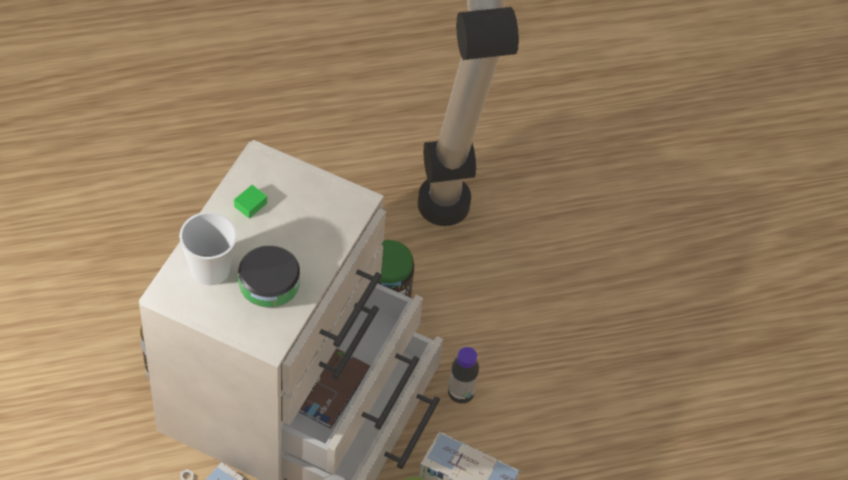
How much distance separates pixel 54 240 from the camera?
2.813 m

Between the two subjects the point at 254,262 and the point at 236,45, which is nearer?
the point at 254,262

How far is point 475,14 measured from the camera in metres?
2.367

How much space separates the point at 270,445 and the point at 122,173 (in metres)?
0.656

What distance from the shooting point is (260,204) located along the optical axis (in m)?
2.415

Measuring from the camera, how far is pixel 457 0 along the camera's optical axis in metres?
3.172

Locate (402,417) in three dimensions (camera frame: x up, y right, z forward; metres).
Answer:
(-0.271, -0.033, 2.594)

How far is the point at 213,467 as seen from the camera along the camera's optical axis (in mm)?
2599

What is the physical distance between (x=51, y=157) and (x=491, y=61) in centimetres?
88.9

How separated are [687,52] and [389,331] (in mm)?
884

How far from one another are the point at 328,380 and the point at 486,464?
0.270m

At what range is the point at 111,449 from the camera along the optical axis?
2.605 m

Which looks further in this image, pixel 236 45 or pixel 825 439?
pixel 236 45

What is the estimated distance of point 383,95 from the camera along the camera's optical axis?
9.949 ft

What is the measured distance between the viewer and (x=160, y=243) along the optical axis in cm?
282.4

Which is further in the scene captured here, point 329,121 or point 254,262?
point 329,121

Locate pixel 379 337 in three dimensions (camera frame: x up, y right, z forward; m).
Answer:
(-0.151, -0.069, 2.630)
